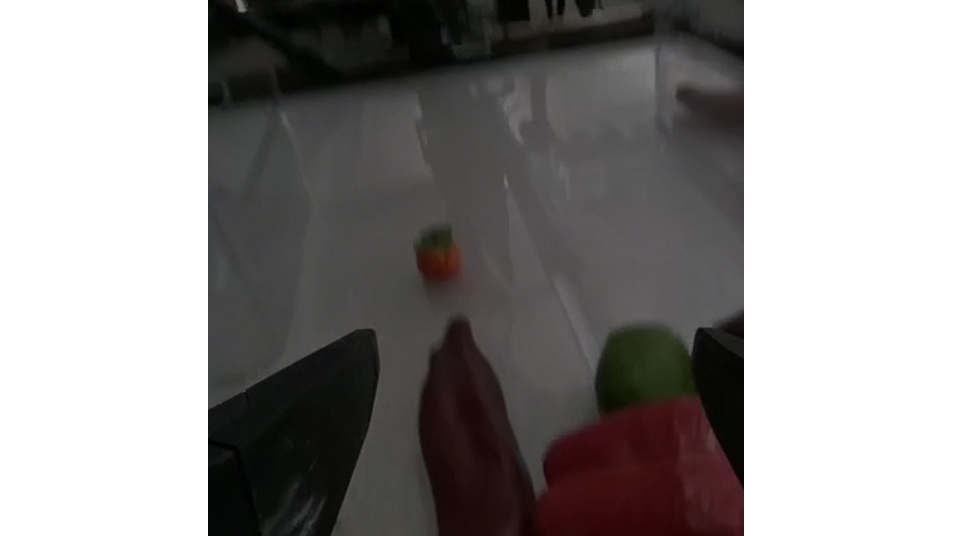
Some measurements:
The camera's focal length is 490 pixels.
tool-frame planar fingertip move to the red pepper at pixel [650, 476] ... right 0.041 meters, then down 0.061 meters
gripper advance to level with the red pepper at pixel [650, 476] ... 0.026 meters
